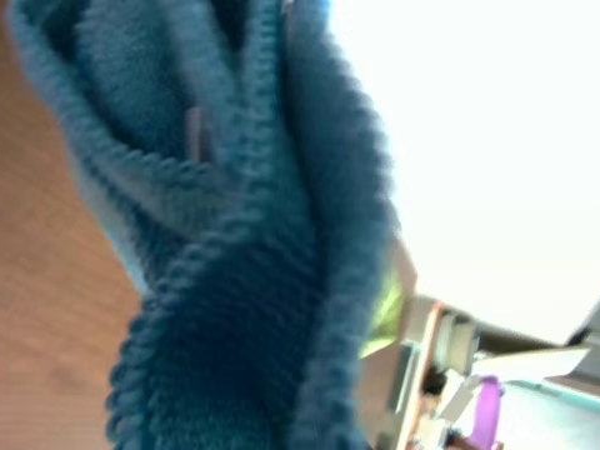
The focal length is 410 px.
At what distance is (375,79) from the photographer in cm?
47.8

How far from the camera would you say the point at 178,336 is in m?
0.069

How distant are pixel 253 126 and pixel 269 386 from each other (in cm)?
4.9

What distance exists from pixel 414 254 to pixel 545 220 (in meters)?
0.368

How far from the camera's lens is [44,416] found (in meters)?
0.226

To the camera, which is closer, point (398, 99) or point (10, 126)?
point (10, 126)

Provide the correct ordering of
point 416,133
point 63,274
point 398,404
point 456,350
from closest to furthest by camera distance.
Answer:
point 63,274
point 416,133
point 398,404
point 456,350

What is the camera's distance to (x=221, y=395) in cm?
7.5

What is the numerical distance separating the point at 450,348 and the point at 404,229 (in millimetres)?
652

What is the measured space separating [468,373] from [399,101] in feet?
3.675

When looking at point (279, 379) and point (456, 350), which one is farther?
point (456, 350)

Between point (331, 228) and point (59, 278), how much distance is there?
0.210 meters

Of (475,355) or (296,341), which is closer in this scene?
(296,341)

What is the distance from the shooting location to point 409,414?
1215 mm

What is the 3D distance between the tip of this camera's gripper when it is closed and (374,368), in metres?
0.781

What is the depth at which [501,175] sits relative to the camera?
59.1cm

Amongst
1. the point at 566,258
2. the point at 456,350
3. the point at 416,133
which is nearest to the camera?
the point at 416,133

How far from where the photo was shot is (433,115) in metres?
0.514

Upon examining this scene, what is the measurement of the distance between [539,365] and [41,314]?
1.763 meters

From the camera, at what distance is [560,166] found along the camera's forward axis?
537mm

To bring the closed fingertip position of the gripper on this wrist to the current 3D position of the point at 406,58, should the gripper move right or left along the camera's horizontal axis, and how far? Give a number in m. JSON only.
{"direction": "right", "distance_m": 0.119}

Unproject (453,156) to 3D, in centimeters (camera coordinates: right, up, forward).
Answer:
(21.5, 9.6, 58.6)

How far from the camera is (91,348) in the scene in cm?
24.7

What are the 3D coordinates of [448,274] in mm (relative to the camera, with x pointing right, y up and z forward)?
(382, -128, 1078)

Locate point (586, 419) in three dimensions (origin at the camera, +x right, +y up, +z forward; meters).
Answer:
(1.851, -1.259, 2.717)

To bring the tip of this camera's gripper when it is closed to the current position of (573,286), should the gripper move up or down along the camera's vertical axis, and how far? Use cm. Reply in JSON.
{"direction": "down", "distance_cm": 9.8}

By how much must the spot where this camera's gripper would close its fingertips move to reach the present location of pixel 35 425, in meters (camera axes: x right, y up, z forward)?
(-0.145, -0.081, 0.127)
